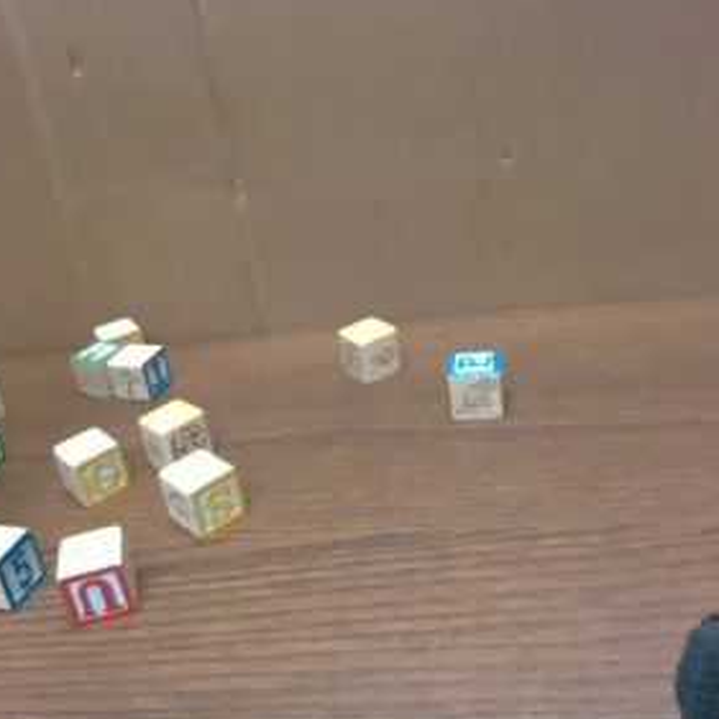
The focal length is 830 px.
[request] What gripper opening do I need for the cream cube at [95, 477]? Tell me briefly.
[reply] Width-wise, the cream cube at [95, 477] comes in at 3.4 cm.
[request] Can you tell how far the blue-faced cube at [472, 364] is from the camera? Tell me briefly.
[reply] Relative to the camera, the blue-faced cube at [472, 364] sits at a depth of 48.3 cm.
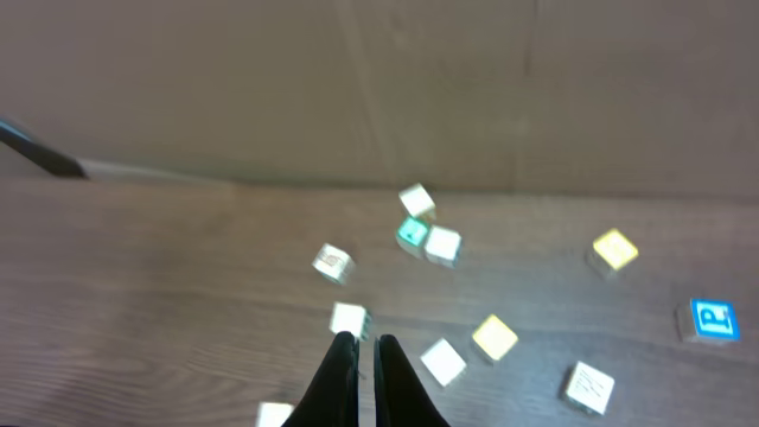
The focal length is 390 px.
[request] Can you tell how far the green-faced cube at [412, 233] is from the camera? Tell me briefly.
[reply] Relative to the camera, the green-faced cube at [412, 233] sits at a depth of 42.3 cm.
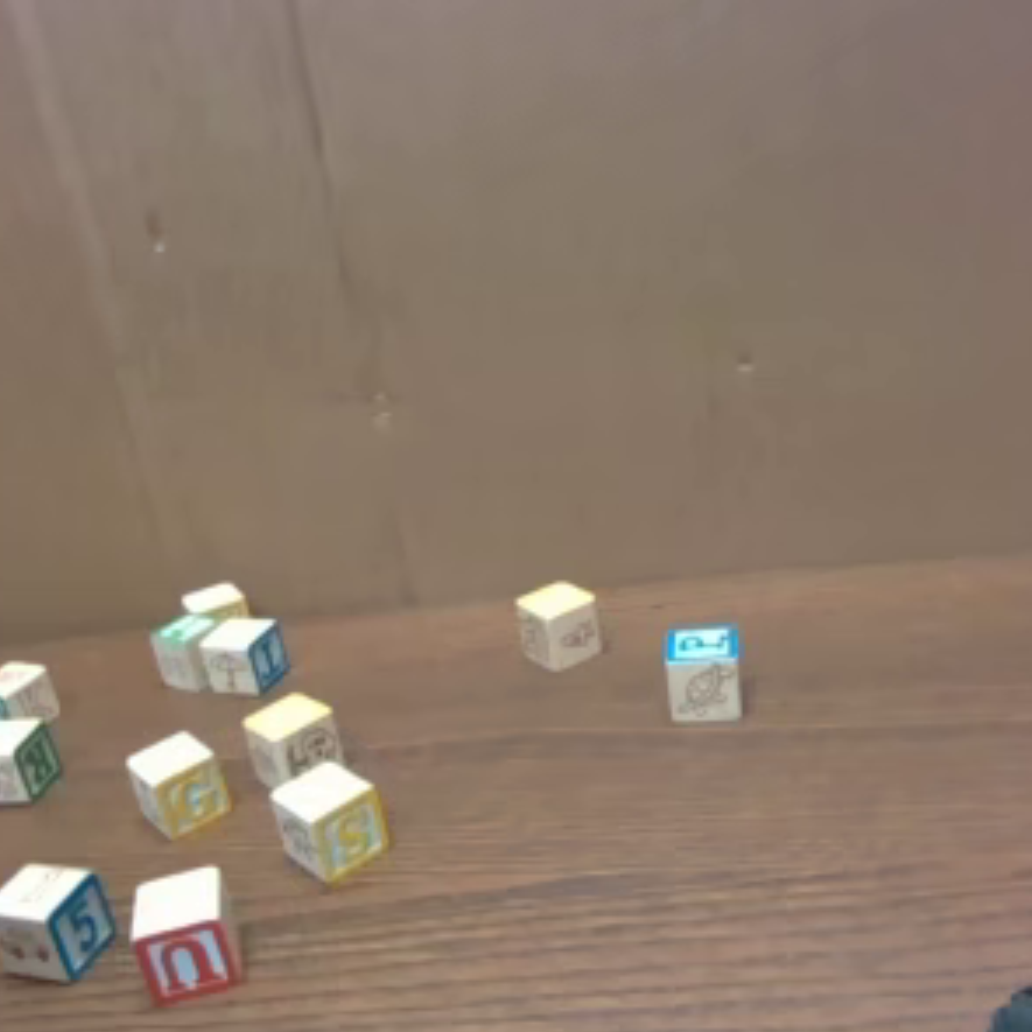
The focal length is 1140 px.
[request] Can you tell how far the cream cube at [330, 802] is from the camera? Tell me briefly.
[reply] Relative to the camera, the cream cube at [330, 802] sits at a depth of 42.6 cm.
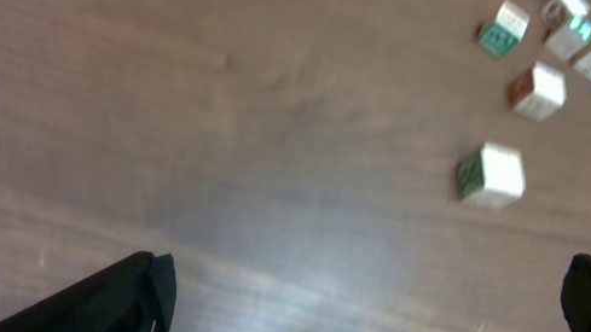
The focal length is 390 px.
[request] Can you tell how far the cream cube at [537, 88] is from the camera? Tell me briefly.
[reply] Relative to the camera, the cream cube at [537, 88] sits at a depth of 32.8 cm.
